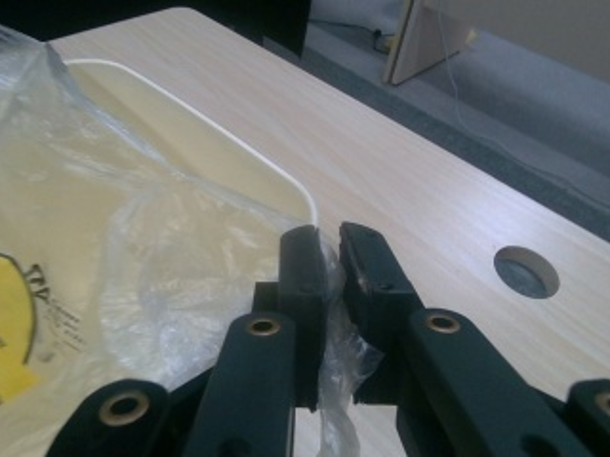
Depth estimate for the surface at (265, 39), please.
It's about 1.525 meters away.
Depth estimate for the surface at (544, 349), please.
It's about 0.285 meters away.
Depth estimate for the surface at (591, 80), please.
It's about 1.969 meters away.
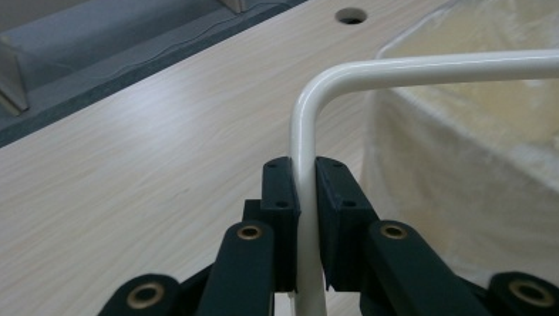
Depth estimate for the surface at (51, 192), please.
It's about 0.324 meters away.
Depth estimate for the surface at (78, 93), please.
It's about 1.439 meters away.
Depth estimate for the surface at (188, 127), please.
It's about 0.368 meters away.
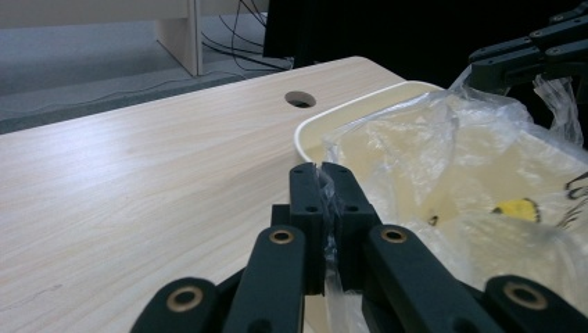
Depth estimate for the surface at (254, 38), please.
It's about 2.069 meters away.
Depth estimate for the surface at (31, 161), please.
It's about 0.294 meters away.
Depth estimate for the surface at (20, 192), please.
It's about 0.267 meters away.
